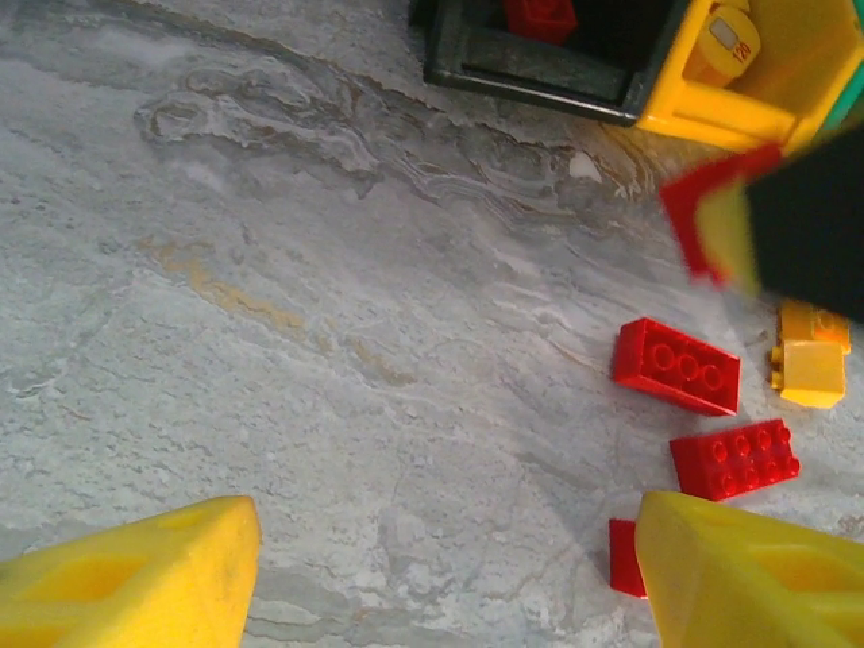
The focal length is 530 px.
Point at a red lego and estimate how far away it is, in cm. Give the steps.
Location: (675, 365)
Edge pixels: (615, 344), (737, 388)
Apparent span = √((737 - 615)² + (388 - 344)²) = 130 px
True span ≈ 6.8 cm
Depth = focal length · true span / apparent span = 530 · 6.8 / 130 = 27.7 cm
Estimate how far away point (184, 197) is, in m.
0.22
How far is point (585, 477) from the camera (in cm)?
25.5
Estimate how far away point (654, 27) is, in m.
0.26
